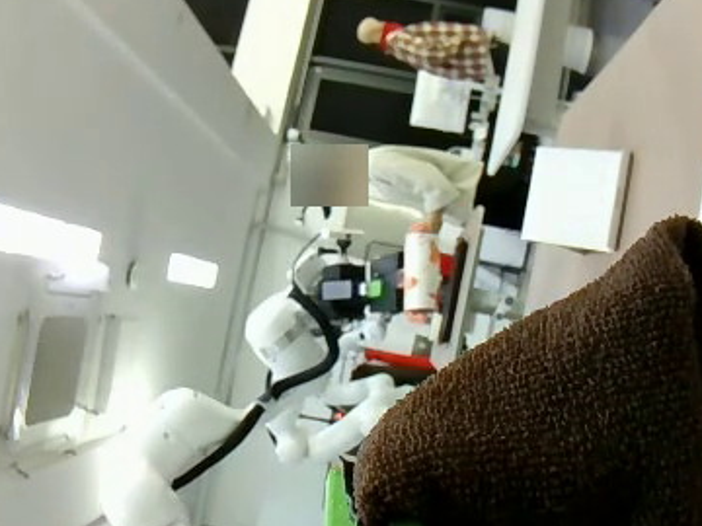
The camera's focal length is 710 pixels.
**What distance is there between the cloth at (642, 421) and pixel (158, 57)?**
3.79m

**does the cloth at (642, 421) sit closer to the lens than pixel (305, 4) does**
yes

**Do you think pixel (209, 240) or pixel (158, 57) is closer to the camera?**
pixel (158, 57)

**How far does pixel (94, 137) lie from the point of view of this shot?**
3.09m

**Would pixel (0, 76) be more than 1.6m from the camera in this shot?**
yes

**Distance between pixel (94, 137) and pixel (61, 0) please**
0.70m

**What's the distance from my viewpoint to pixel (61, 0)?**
2.57m

